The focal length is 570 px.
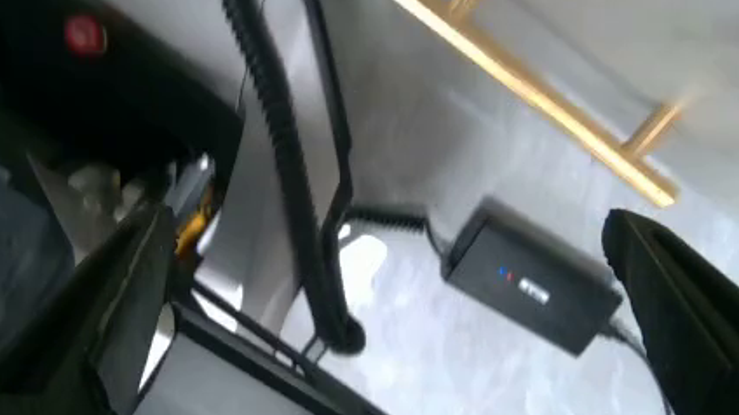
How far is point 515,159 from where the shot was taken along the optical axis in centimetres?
70.5

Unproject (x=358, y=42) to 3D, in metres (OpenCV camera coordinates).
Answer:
(-0.015, -0.192, 0.675)

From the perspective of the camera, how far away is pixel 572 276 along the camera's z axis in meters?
0.73

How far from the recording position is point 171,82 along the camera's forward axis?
1.450ft

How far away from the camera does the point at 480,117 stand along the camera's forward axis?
690mm

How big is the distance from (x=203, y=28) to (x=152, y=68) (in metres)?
0.05

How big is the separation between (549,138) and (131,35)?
47.6 centimetres

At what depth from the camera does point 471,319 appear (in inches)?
31.20

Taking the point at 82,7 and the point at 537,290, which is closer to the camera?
the point at 82,7

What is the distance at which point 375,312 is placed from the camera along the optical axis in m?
0.80

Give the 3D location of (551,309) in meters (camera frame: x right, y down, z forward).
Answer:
(0.237, 0.134, 0.747)

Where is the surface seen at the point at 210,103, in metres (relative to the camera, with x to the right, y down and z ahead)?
(-0.125, -0.081, 0.445)

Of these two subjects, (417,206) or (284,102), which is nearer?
(284,102)

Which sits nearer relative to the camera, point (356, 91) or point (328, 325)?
point (328, 325)

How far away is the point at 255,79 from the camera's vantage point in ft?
1.40

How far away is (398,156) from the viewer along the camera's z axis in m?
0.72

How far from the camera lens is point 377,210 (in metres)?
0.75

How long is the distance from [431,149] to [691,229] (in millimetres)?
360

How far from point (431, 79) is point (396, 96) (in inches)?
1.81

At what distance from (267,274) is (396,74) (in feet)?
1.01

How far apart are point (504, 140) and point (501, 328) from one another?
270mm
